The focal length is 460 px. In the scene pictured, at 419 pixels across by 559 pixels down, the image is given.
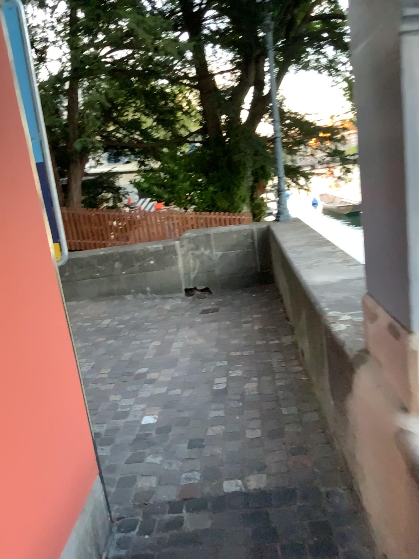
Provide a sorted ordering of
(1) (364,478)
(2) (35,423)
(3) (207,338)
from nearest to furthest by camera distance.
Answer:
(2) (35,423) → (1) (364,478) → (3) (207,338)

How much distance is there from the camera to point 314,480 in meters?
2.03

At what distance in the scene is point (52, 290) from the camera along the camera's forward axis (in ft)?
5.20

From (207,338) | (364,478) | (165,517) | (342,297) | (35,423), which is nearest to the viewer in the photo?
(35,423)

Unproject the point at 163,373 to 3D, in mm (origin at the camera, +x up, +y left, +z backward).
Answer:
(-747, 335, -3467)

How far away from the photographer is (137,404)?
9.84 ft

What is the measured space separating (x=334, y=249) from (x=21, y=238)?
2.76 m

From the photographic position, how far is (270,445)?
236 cm

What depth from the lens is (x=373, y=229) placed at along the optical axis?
139 cm

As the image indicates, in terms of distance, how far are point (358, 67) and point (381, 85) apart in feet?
0.91

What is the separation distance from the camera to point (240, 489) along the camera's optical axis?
6.74 feet

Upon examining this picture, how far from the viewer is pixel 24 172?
1.43 m

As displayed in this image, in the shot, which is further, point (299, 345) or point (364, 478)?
point (299, 345)

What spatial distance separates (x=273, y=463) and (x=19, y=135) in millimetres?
1776

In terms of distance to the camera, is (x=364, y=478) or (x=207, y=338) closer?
(x=364, y=478)

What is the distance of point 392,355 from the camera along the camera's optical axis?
138 cm

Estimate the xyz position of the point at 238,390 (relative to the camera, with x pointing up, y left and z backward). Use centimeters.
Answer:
(-77, -19, -303)

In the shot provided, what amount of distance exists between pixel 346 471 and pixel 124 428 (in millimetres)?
1311

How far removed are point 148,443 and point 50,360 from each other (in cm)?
123

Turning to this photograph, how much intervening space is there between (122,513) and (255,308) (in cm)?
321

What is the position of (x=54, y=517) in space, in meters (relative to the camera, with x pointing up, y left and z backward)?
(-0.74, 0.47, -1.40)

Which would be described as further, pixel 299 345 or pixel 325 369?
pixel 299 345

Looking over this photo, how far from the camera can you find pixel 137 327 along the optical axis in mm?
4746
